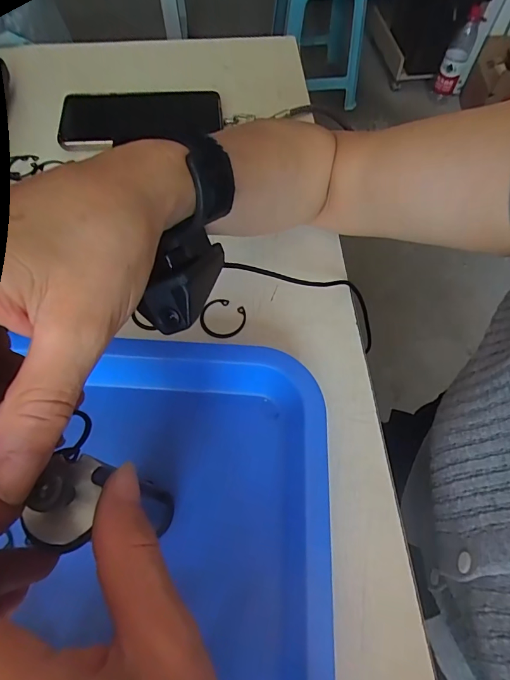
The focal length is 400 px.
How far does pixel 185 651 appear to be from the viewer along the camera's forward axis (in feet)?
0.362

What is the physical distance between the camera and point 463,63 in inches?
59.49

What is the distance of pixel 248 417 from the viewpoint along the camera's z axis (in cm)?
28.7

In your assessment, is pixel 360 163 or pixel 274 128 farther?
pixel 360 163

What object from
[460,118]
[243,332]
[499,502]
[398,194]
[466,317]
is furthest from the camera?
[466,317]

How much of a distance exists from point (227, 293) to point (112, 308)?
20.2cm

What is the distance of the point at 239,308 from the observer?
32.7 cm

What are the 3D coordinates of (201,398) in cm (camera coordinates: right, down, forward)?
(-3.8, 4.2, 29.1)

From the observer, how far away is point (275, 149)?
253mm

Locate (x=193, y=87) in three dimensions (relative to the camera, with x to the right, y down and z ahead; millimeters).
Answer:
(-77, -318, 508)

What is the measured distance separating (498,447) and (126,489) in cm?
19.4

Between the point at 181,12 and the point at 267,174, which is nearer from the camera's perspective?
the point at 267,174

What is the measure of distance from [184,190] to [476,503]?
0.742 ft

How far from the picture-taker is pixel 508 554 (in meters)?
0.203

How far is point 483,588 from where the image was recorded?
0.217m

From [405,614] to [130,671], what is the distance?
19.5 cm

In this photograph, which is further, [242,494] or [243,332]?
[243,332]

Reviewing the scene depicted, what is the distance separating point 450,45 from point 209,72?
1.414 meters

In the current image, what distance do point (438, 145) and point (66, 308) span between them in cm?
24.7

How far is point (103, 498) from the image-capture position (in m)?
0.136

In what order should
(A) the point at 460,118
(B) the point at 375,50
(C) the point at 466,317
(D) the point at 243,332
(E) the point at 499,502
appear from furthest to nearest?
(B) the point at 375,50
(C) the point at 466,317
(D) the point at 243,332
(A) the point at 460,118
(E) the point at 499,502

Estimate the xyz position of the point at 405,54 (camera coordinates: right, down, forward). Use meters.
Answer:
(0.564, -1.065, 1.509)

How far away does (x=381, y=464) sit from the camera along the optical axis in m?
0.273
